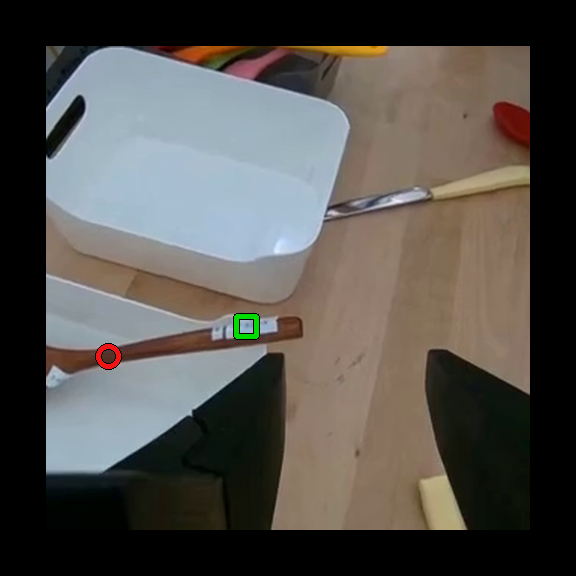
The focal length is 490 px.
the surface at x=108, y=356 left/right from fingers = Left by 4.8 inches
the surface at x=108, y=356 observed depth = 10.8 inches
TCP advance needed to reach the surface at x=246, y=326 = 5.1 inches
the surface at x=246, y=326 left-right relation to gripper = Left
